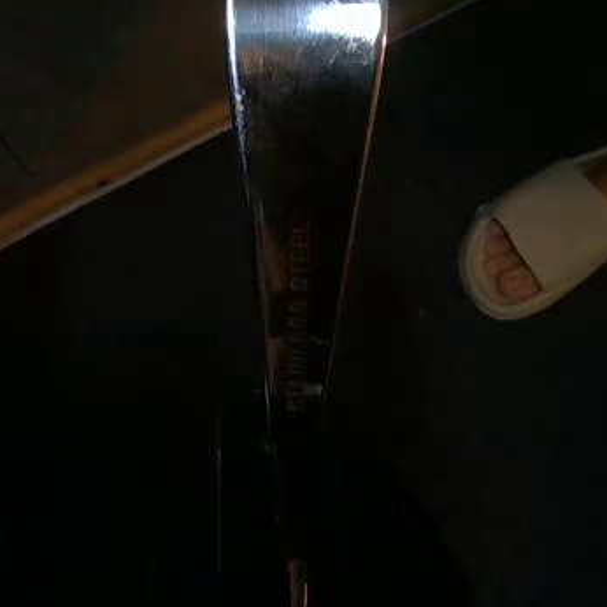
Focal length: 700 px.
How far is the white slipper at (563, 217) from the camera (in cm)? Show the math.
Actual size ≈ 10.4 cm
Endpoints: (533, 176), (600, 266)
Size in the image = √((600 − 533)² + (266 − 176)²) = 112 px
Distance = focal length × actual size ÷ size in the image = 700 × 10.4 ÷ 112 = 65.0 cm
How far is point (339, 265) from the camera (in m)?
0.074
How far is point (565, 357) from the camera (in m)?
0.657
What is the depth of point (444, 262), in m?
0.688
